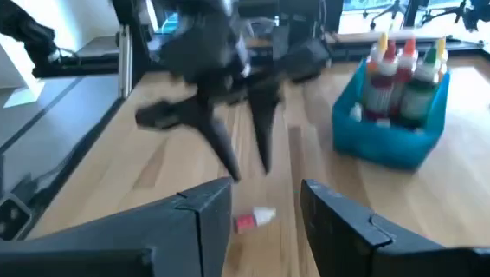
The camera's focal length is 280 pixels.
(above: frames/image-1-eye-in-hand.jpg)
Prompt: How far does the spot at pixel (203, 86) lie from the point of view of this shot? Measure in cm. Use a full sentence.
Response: In camera coordinates, the spot at pixel (203, 86) has a depth of 25.8 centimetres.

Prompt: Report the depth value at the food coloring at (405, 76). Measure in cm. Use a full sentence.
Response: The distance from the camera to the food coloring at (405, 76) is 39.4 centimetres.

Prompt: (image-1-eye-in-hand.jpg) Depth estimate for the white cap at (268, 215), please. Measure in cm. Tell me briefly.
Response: The white cap at (268, 215) sits 32.4 centimetres from the camera.

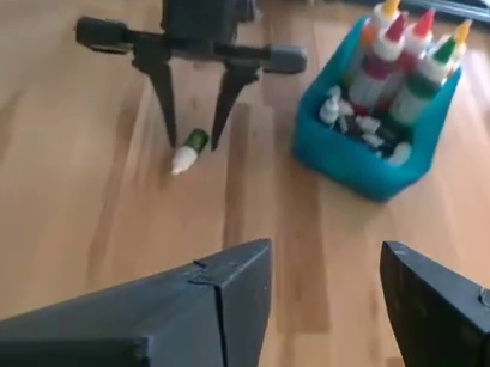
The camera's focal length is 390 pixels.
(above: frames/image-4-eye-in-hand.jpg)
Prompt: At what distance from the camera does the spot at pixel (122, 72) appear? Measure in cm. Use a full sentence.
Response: The distance between the lens and the spot at pixel (122, 72) is 41.5 centimetres.

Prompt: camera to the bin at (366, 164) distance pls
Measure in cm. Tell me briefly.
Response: The bin at (366, 164) is at a depth of 32.8 centimetres.

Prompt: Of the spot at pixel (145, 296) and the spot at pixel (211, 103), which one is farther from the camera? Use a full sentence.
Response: For the spot at pixel (211, 103) versus the spot at pixel (145, 296), the deeper object is the spot at pixel (211, 103).

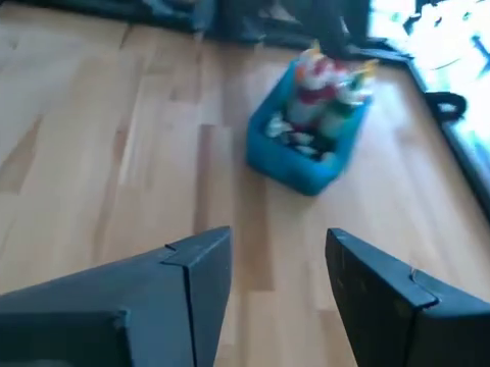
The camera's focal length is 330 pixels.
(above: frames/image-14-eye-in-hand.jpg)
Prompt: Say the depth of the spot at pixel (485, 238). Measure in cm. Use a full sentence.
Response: Judging by eye, the spot at pixel (485, 238) is 44.4 centimetres from the camera.

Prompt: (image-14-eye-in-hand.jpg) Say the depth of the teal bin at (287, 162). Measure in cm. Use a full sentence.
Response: The distance between the lens and the teal bin at (287, 162) is 39.1 centimetres.

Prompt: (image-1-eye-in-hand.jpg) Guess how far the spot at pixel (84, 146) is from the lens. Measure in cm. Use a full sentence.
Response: Measured from the camera, the spot at pixel (84, 146) is 45.4 centimetres away.

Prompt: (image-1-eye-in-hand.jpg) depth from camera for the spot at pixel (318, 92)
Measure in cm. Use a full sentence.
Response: The scene depth at the spot at pixel (318, 92) is 52.3 centimetres.

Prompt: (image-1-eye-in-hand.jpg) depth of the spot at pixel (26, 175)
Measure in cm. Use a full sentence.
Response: Judging by eye, the spot at pixel (26, 175) is 35.0 centimetres from the camera.

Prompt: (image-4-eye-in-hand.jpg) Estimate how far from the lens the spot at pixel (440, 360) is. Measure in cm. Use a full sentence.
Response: The spot at pixel (440, 360) has a depth from the camera of 6.8 centimetres.

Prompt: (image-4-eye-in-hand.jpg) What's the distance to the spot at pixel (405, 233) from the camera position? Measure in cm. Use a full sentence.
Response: Looking through the camera, the spot at pixel (405, 233) is about 35.5 centimetres away.

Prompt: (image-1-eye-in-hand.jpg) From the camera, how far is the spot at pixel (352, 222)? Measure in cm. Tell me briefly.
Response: The spot at pixel (352, 222) sits 6.9 centimetres from the camera.

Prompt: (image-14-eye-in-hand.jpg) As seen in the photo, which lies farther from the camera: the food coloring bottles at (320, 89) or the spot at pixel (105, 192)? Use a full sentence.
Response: Of the food coloring bottles at (320, 89) and the spot at pixel (105, 192), the more remote from the camera is the food coloring bottles at (320, 89).

